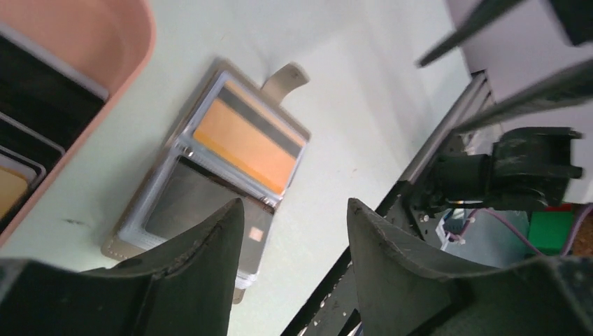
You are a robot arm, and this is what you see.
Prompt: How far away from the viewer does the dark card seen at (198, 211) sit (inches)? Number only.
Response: 7.8

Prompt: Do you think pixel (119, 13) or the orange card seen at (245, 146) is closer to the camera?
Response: pixel (119, 13)

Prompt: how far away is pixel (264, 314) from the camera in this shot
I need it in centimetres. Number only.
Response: 24.3

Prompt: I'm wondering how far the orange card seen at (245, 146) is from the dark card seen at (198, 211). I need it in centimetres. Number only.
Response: 6.0

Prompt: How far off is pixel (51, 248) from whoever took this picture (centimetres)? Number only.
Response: 16.3

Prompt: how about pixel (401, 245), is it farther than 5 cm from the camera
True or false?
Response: true

